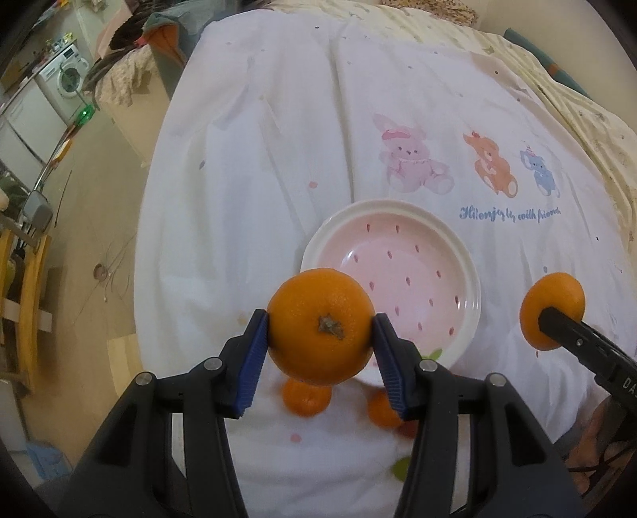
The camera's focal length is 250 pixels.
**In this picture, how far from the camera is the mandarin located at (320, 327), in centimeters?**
about 10.1 centimeters

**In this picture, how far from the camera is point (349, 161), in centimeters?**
about 30.4 centimeters

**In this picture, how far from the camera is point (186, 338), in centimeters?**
about 19.5 centimeters

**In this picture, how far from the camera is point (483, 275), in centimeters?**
about 25.7 centimeters

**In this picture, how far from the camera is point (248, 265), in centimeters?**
about 23.4 centimeters

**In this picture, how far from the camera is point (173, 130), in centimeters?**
about 26.5 centimeters

